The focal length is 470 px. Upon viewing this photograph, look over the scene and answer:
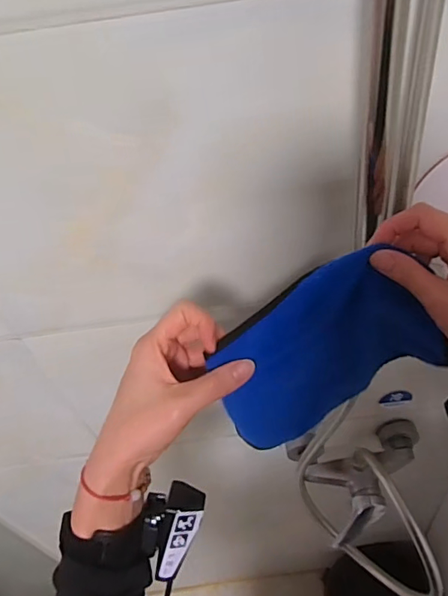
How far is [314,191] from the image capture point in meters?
0.413

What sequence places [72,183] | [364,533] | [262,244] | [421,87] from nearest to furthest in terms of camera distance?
[421,87] < [72,183] < [262,244] < [364,533]

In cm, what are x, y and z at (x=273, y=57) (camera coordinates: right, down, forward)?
(3.7, -17.5, 33.0)

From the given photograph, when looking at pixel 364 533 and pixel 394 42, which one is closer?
pixel 394 42

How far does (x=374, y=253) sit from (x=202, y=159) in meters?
0.164

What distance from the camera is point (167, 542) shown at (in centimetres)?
36.1

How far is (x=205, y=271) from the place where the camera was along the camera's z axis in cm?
46.4

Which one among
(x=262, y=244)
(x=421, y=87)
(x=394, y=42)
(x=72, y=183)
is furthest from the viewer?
(x=262, y=244)

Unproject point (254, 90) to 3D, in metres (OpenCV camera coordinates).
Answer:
(0.024, -0.159, 0.348)

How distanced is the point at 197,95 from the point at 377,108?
0.134 meters

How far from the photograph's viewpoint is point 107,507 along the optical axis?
335 millimetres

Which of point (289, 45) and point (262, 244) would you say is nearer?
point (289, 45)

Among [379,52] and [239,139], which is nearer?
[379,52]

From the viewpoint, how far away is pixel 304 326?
0.342 meters

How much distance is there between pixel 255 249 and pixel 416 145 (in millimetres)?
177

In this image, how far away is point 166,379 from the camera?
1.092 ft

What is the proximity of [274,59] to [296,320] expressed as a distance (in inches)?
7.51

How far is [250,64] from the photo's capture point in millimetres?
334

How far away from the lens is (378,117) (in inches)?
12.11

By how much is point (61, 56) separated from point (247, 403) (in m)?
0.287

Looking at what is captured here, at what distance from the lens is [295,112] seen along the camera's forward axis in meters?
0.357

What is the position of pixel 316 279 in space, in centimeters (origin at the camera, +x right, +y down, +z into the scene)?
(6.6, -1.4, 32.4)

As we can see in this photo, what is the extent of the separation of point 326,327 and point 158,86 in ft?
0.713
